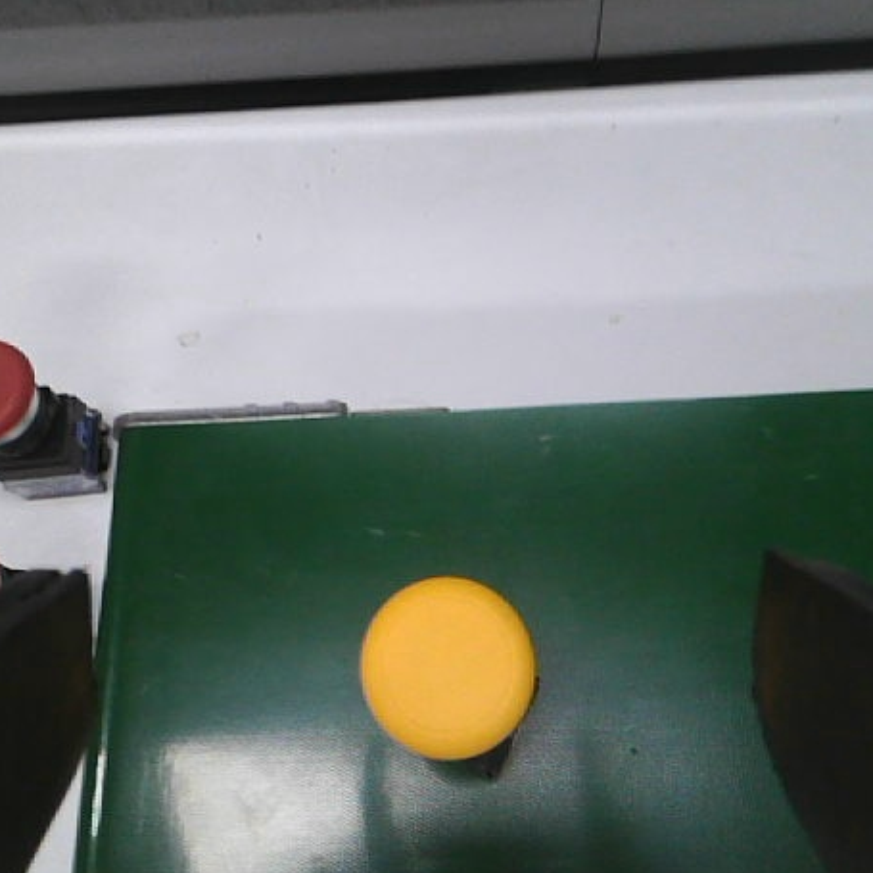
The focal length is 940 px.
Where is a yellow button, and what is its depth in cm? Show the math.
Location: (448, 653)
Endpoints: (448, 578), (448, 758)
Size in the image = 758 - 578 = 180 px
Actual size: about 4.1 cm
Distance from the camera = focal length * actual size / size in the image = 940 * 4.1 / 180 = 21.4 cm
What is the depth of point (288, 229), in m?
0.421
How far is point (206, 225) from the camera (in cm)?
42.5
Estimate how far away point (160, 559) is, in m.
0.296
